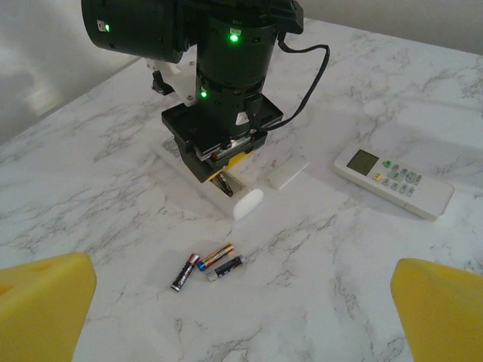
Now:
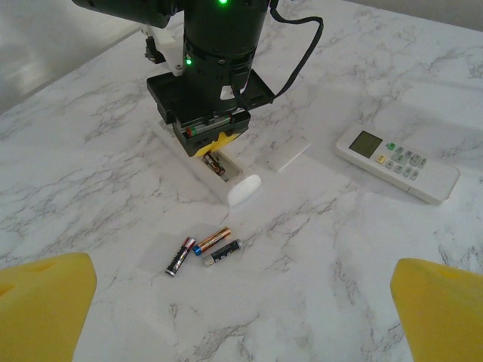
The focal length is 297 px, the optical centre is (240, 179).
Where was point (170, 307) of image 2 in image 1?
[175, 321]
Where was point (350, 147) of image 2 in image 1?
[348, 165]
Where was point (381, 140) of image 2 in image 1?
[377, 158]
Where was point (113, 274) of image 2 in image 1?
[120, 289]
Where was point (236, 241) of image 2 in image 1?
[239, 257]
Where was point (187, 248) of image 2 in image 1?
[192, 264]
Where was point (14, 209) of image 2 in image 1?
[26, 227]
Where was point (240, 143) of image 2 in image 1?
[242, 162]
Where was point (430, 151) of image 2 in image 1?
[425, 168]
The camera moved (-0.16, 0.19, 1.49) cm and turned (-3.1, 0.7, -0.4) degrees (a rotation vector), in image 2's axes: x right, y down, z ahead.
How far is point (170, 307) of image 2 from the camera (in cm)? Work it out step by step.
In image 1: (175, 321)
Lens distortion: small
Corrected for the turn = (175, 321) rotated by (3.1, -0.7, 0.4) degrees = (172, 302)
Disparity in y = 302 − 307 = -5 px, too small to triangulate
Depth by eye ≈ 27.4 cm
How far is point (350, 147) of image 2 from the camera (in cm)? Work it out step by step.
In image 1: (348, 165)
Lens distortion: small
Corrected for the turn = (348, 165) rotated by (3.1, -0.7, 0.4) degrees = (344, 150)
Disparity in x = 344 − 350 = -6 px, too small to triangulate
Depth by eye ≈ 35.1 cm
